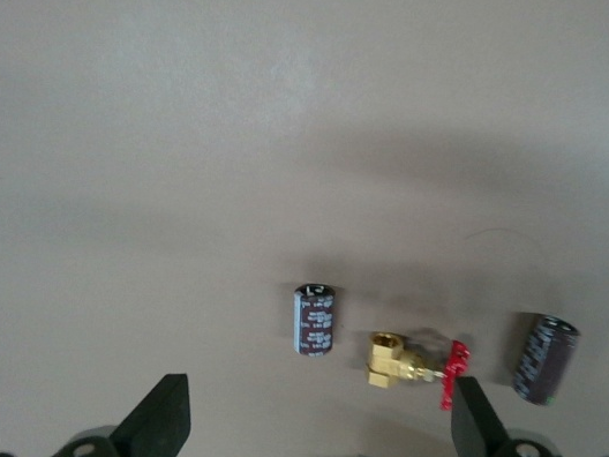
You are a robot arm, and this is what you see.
### What distance along the pointing axis separates the jaws from the bigger dark electrolytic capacitor seen at (544,358)?
A. 16 centimetres B. 24 centimetres
A

### Quick one: lateral offset from the jaws to the bigger dark electrolytic capacitor seen at (544,358)?
A. 15 centimetres to the left B. 15 centimetres to the right
B

